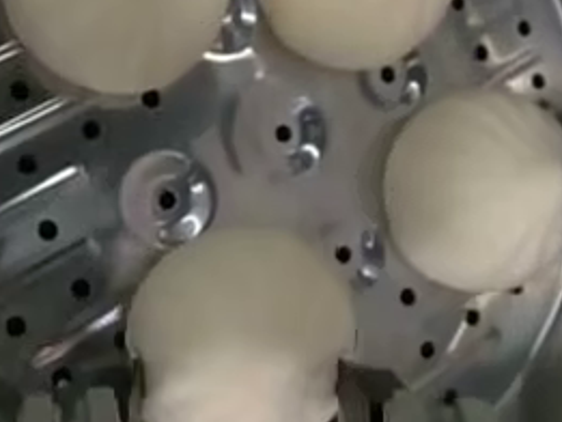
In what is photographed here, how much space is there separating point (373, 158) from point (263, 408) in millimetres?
110

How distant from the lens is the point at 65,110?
0.785ft

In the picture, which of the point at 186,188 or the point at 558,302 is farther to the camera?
the point at 558,302

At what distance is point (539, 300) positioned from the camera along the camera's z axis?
305 millimetres

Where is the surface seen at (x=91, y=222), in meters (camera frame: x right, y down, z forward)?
(-0.067, 0.004, 0.241)

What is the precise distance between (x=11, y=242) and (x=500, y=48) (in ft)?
0.698

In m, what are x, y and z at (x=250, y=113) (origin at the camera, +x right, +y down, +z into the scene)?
(-0.012, -0.037, 0.266)

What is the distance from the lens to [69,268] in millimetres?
237

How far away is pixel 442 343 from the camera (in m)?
0.292

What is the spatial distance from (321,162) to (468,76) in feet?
0.249

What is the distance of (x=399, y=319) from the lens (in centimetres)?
28.6

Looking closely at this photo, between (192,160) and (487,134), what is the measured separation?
10.7 cm

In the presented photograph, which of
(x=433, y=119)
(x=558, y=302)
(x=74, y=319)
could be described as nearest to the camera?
(x=74, y=319)

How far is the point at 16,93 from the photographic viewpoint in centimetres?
23.5

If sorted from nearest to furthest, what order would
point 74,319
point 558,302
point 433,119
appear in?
1. point 74,319
2. point 433,119
3. point 558,302

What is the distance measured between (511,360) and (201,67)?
174 millimetres

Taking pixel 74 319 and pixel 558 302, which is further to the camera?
pixel 558 302

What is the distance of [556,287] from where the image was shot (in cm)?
30.6

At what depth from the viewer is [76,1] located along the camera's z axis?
21.5cm

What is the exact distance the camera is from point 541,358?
30.2 centimetres

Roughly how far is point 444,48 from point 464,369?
0.131 meters

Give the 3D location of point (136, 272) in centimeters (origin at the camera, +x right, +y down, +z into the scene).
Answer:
(-5.2, 2.2, 24.6)
